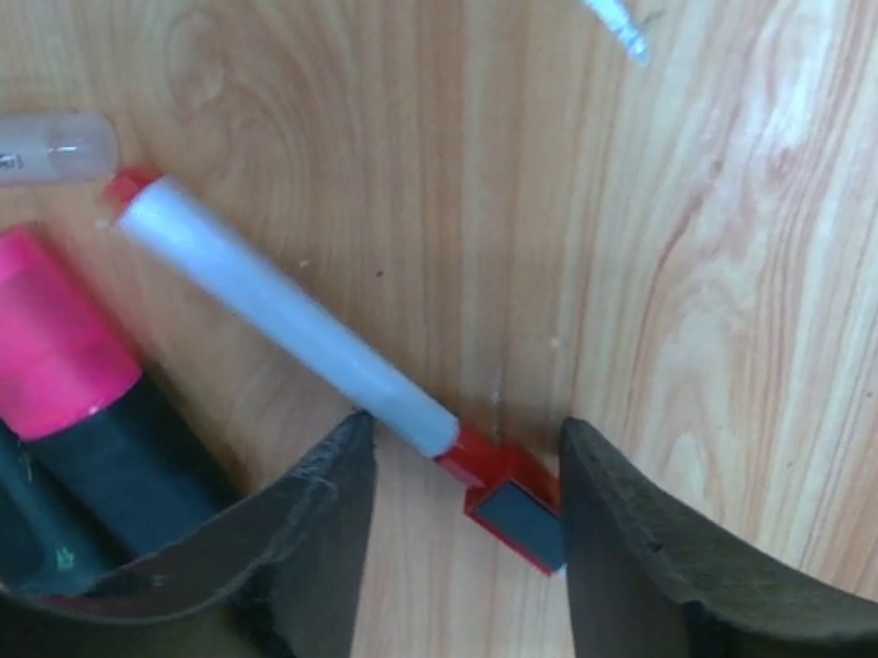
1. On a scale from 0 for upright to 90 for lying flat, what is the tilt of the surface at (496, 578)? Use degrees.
90
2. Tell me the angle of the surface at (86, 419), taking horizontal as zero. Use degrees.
15
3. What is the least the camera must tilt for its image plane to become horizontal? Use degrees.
29
